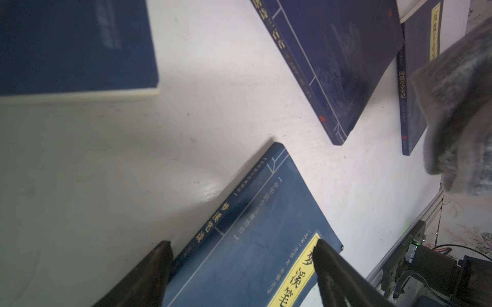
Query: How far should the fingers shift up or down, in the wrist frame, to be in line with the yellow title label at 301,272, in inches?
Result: down by 2.9
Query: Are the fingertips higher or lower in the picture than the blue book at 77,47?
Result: lower
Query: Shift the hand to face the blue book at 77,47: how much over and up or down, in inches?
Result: left by 2.3, up by 3.6
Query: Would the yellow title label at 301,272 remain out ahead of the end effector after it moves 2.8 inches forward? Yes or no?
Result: no
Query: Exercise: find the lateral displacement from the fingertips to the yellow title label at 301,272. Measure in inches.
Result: right by 2.1
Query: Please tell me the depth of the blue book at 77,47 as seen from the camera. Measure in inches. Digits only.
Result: 2.4
